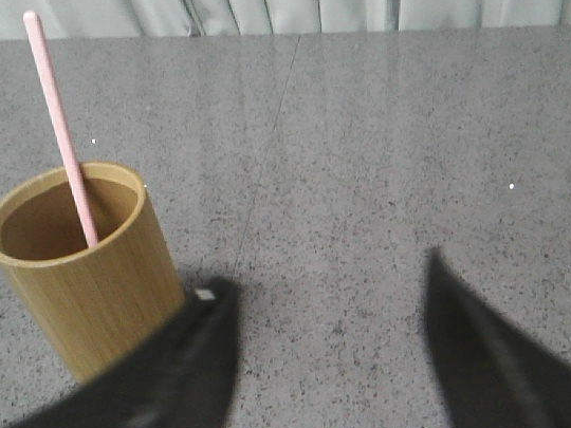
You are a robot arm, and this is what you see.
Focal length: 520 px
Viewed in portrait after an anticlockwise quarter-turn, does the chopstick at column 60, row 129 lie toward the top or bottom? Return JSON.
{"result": "bottom"}
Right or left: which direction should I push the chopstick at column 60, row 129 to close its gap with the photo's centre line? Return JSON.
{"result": "right"}
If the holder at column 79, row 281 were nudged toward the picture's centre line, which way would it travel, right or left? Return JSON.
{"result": "right"}
